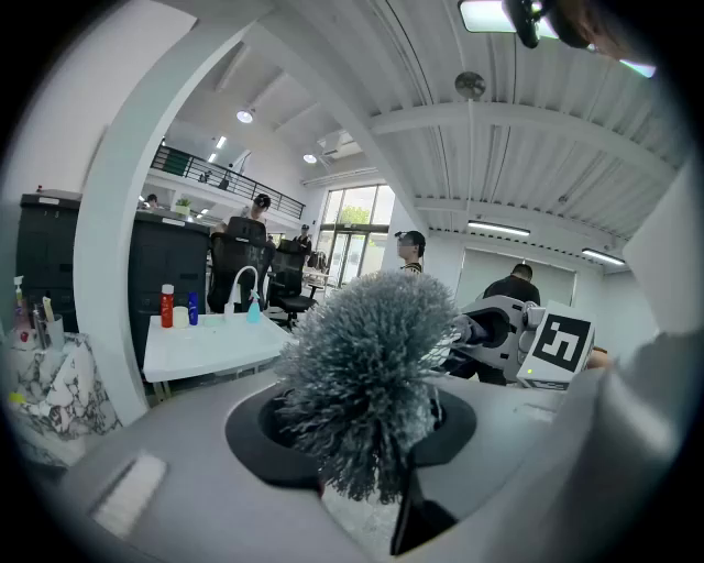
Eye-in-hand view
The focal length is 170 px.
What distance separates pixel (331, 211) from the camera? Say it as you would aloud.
Six hundred fifty-four centimetres.
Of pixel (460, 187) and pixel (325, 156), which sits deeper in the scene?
Pixel (325, 156).
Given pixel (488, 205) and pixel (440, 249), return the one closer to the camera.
Pixel (488, 205).
